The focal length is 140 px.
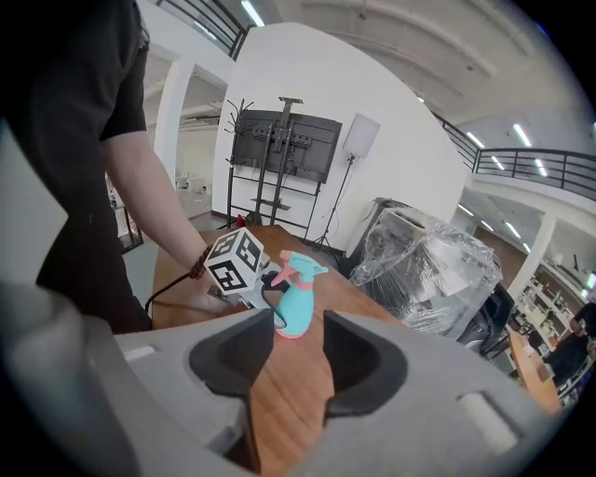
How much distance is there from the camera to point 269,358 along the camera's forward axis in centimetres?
22.3

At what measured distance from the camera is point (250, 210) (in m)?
1.86

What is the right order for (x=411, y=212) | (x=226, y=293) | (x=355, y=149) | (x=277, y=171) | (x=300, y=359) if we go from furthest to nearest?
(x=277, y=171) > (x=355, y=149) > (x=411, y=212) > (x=300, y=359) > (x=226, y=293)

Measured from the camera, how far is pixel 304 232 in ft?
6.03

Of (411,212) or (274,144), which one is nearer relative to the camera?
(411,212)

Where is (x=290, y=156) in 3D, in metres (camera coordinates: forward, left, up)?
(1.333, 0.097, 0.854)

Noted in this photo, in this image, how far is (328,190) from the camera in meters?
1.56

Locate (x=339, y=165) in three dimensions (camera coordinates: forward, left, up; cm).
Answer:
(142.4, -44.2, 82.2)

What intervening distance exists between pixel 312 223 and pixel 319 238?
22.6cm

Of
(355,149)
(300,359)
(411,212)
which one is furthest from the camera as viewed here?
(355,149)

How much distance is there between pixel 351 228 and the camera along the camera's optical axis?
1729 millimetres

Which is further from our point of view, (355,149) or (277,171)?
(277,171)

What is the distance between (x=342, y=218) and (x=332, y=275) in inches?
51.50

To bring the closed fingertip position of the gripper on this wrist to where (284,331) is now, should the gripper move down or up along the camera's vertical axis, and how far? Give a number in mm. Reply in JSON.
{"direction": "down", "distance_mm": 132}

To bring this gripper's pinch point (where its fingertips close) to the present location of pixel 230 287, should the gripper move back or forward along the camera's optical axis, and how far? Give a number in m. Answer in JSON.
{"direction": "forward", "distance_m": 0.090}

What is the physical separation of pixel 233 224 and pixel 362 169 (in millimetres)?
2016

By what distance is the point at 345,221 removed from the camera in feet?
5.57

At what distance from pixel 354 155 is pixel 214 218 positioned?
7.740 feet

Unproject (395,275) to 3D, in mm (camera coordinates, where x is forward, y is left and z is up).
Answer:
(518, -403, -150)

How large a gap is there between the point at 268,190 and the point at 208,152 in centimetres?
334.4

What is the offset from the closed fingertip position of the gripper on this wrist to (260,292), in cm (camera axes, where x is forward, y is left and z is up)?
(13.0, 6.2, -4.0)

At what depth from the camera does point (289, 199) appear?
1662mm

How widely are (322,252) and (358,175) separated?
106.4 cm

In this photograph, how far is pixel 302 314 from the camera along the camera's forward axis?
243 millimetres

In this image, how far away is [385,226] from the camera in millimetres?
633

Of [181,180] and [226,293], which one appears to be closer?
[226,293]

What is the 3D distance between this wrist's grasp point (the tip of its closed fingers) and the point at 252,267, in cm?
11.9
